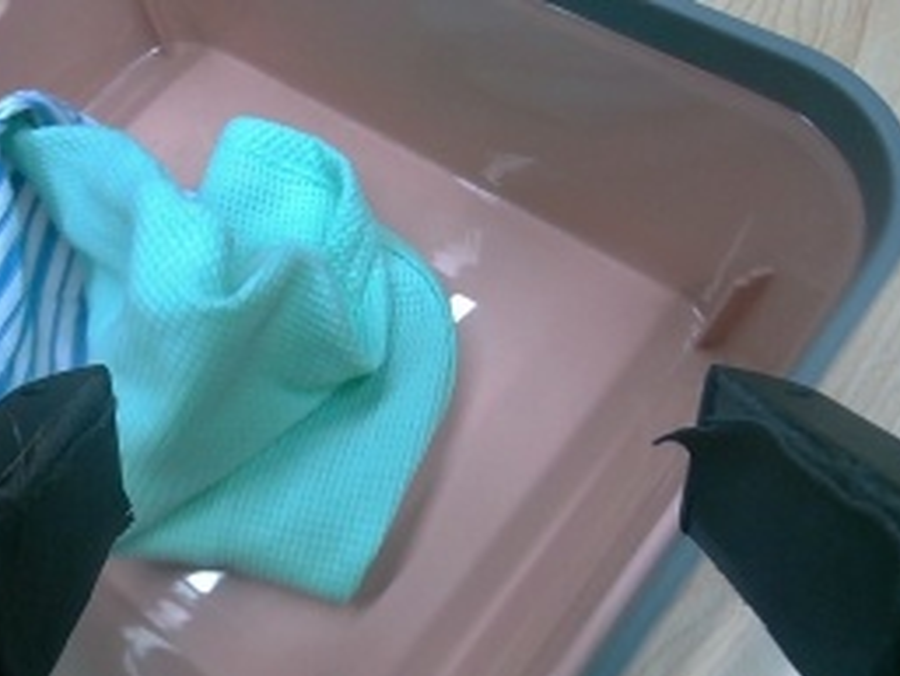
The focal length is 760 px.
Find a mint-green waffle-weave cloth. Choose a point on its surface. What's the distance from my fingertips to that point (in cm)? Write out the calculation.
Where the fingertips would meet: pixel (418, 434), depth ≈ 11.2 cm
Mint-green waffle-weave cloth: pixel (271, 323), depth ≈ 19.2 cm
Ahead = object depth - fingertip depth = 19.2 - 11.2 = 8.0 cm
Right of the fingertips ≈ -3.0 cm
Down from the fingertips ≈ -2.6 cm
Distance = √(ahead² + right² + down²) = √(8.0² + (-3.0)² + (-2.6)²) = 8.9 cm
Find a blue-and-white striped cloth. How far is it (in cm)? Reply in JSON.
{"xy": [22, 264], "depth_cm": 21.4}
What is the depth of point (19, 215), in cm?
21.4
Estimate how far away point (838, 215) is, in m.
0.156
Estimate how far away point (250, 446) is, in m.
0.210
